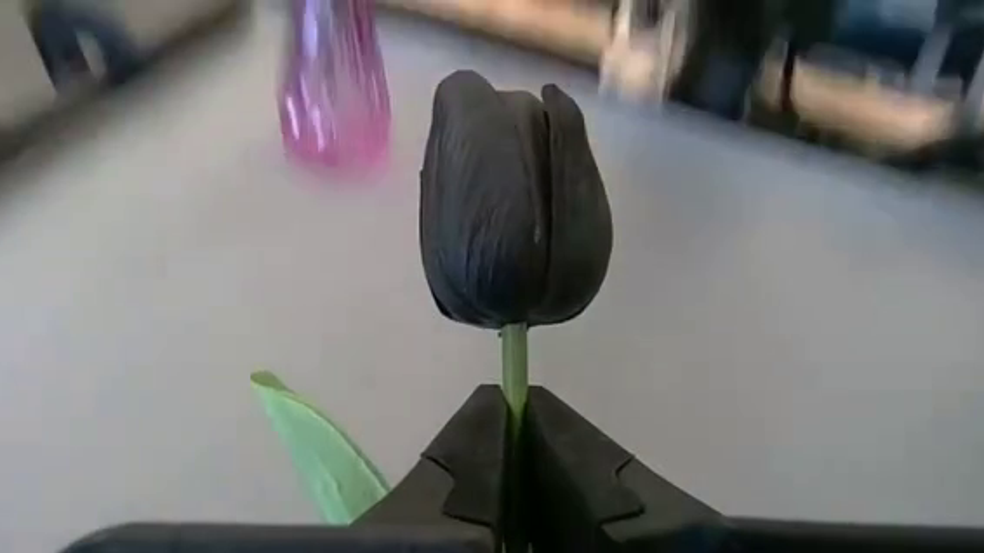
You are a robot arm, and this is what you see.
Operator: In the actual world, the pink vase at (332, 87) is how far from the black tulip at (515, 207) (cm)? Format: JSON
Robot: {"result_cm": 25.8}
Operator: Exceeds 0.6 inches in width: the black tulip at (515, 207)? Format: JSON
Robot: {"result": true}
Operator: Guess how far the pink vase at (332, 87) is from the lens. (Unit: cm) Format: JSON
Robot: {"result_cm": 31.3}
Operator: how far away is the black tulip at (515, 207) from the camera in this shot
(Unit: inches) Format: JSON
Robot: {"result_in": 3.7}
